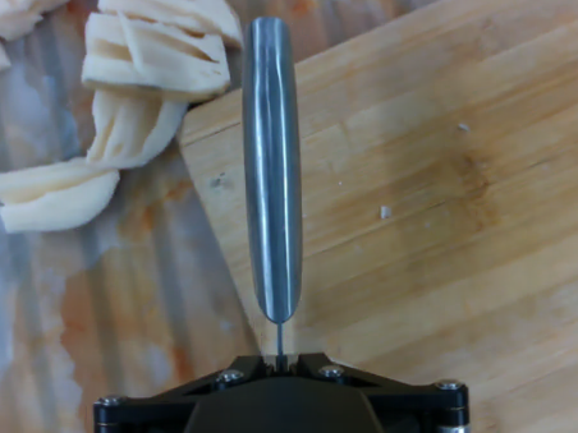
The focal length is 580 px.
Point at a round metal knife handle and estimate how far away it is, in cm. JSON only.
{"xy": [269, 92], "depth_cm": 15.9}
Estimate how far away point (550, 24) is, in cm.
30.3
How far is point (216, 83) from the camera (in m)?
0.30
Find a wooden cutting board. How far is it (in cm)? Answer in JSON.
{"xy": [509, 290], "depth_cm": 30.0}
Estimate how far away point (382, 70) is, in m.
0.31
